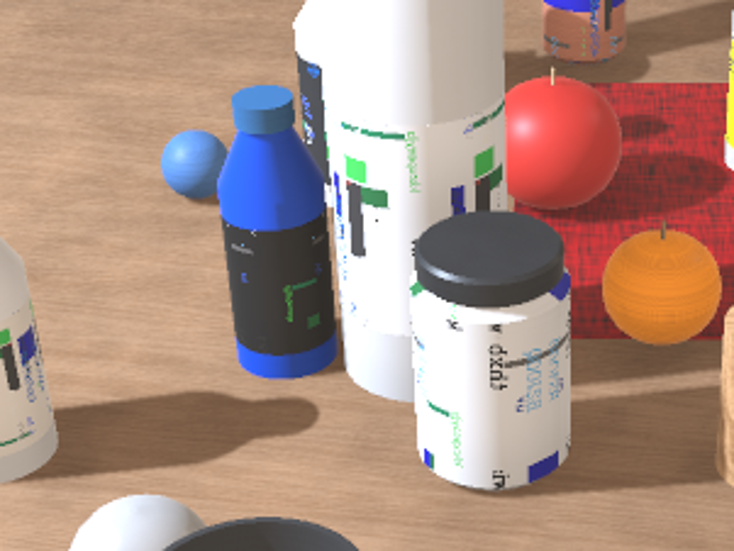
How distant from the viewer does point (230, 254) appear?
86.5 centimetres

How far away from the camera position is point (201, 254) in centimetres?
101.1

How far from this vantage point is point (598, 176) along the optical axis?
998mm

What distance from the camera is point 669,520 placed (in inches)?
30.08

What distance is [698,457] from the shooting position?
0.81 m

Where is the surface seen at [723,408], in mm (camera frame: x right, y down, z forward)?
(166, 62, 774)

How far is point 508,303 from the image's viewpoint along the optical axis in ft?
2.42

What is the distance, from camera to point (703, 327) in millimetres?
877

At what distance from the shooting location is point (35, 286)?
98.9 cm

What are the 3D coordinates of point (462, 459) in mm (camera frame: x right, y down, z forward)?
(44, 86, 781)

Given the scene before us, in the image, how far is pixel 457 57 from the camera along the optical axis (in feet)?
2.53
